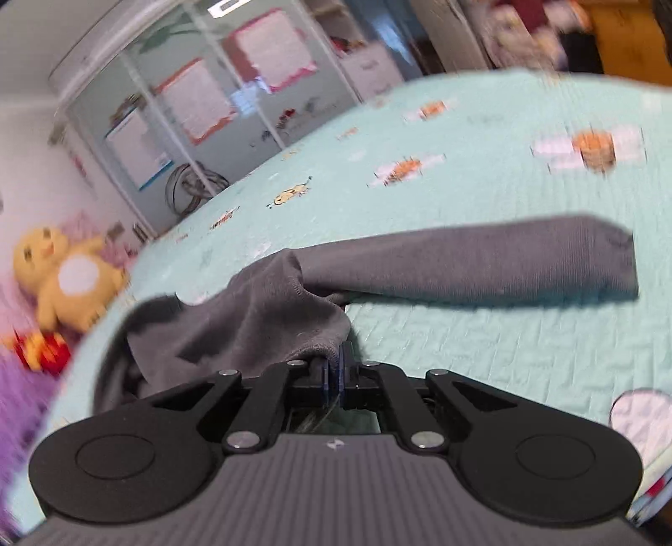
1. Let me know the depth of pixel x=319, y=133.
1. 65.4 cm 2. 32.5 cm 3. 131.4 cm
3
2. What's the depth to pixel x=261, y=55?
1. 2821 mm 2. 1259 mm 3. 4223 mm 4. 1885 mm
4
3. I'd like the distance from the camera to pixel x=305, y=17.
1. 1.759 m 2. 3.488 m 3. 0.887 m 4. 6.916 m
1
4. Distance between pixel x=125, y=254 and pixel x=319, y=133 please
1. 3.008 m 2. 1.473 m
2
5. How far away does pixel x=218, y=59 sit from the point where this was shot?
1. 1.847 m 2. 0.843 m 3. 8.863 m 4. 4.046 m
1
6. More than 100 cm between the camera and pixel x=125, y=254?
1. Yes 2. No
1
